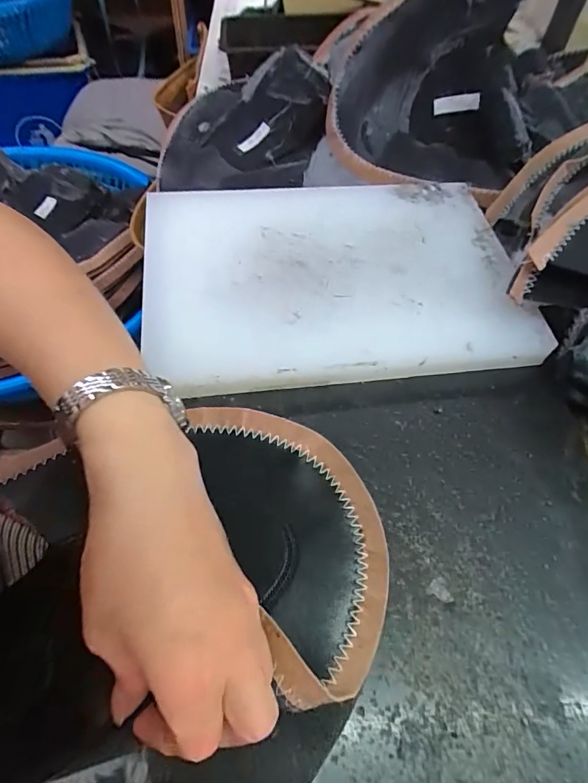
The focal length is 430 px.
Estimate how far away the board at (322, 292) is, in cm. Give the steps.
Endpoints: (141, 333), (547, 323)
Physical size: about 33.5 cm
Size in the image = sqrt((547 - 141)^2 + (333 - 323)^2) = 406 px
Depth = focal length * physical size / size in the image = 430 * 33.5 / 406 = 35.5 cm
